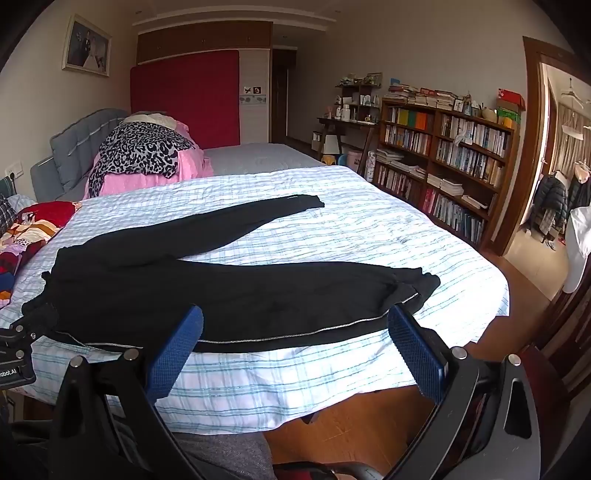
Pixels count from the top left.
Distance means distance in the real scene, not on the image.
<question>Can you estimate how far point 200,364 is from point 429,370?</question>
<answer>around 11.1 in</answer>
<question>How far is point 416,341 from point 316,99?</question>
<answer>around 194.6 in</answer>
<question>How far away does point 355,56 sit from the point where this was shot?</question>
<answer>around 102.3 in</answer>
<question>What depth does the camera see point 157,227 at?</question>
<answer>around 22.2 in</answer>
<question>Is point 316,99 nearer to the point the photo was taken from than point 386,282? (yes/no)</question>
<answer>no</answer>
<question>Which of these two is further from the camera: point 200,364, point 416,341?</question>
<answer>point 200,364</answer>
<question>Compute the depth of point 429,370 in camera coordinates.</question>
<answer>around 2.5 in</answer>
